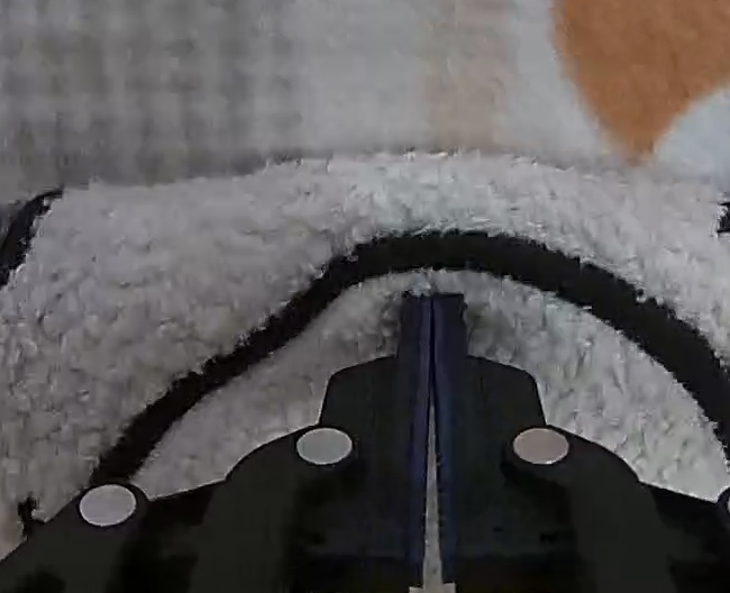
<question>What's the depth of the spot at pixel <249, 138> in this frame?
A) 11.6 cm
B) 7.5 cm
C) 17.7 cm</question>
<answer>A) 11.6 cm</answer>
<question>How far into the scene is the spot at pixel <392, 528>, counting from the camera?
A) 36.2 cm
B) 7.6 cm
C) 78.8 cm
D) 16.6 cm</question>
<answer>B) 7.6 cm</answer>
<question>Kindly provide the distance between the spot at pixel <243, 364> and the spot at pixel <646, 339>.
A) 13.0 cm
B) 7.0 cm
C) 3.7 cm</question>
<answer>B) 7.0 cm</answer>
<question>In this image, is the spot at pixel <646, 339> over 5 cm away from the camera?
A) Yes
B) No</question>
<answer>A) Yes</answer>
